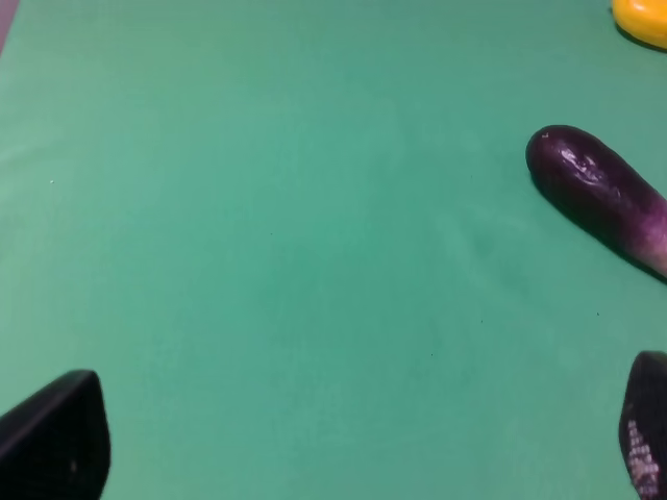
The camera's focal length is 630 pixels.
> How far is point (451, 158) from where the picture was taken, in metres?
Point (451, 158) sits about 0.447m away.
> What distance is there between point (261, 446) and point (62, 184), in metres?
roughly 0.233m
> point (261, 446) further than 0.1m from cam
Yes
> Is point (36, 299) less than 0.7m from the camera?
Yes
> What distance separates point (385, 471) from the camera, in metres?
Its depth is about 0.335m.
